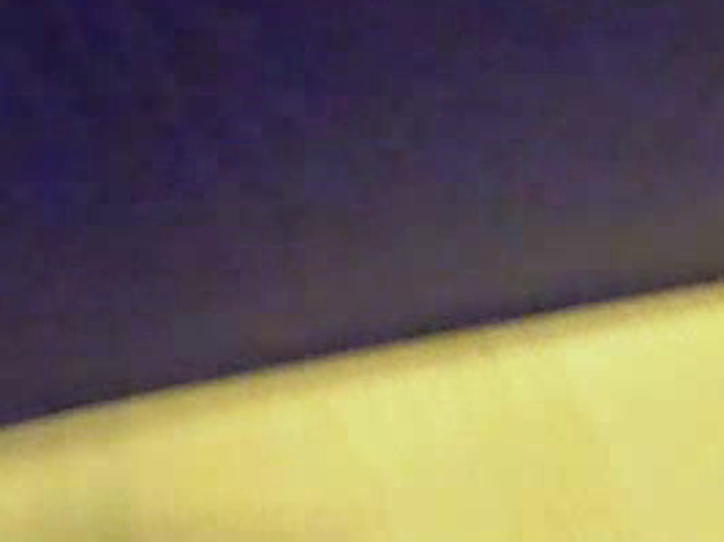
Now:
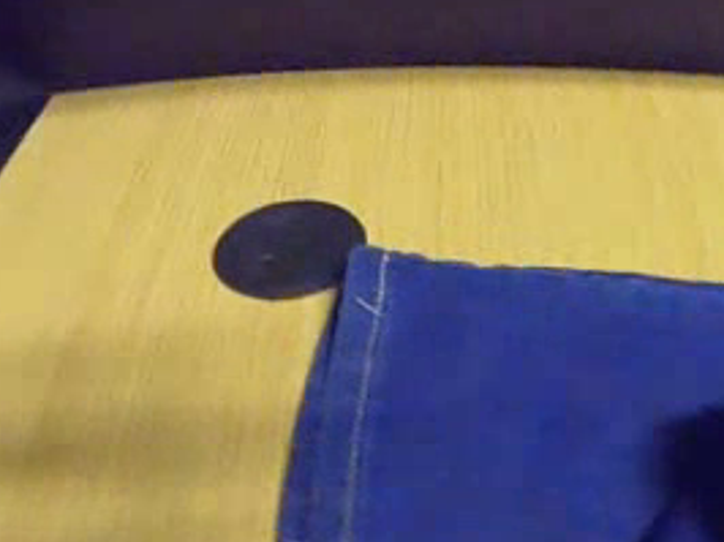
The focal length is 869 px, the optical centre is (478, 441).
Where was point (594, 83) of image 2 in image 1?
[427, 355]
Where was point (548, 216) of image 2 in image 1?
out of view
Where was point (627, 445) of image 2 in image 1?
out of view
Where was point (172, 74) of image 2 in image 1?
out of view
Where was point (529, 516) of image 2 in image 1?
out of view
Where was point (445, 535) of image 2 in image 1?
out of view
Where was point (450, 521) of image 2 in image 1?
out of view
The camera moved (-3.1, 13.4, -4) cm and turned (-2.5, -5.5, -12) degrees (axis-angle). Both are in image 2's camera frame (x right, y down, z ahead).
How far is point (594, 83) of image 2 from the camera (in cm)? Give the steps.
Same point in image 1: (427, 355)
Lens distortion: too large to triangulate
Depth by eye ~ 36.2 cm
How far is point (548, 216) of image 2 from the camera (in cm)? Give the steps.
Same point in image 1: out of view, so can't triangulate
Depth by eye ~ 32.3 cm
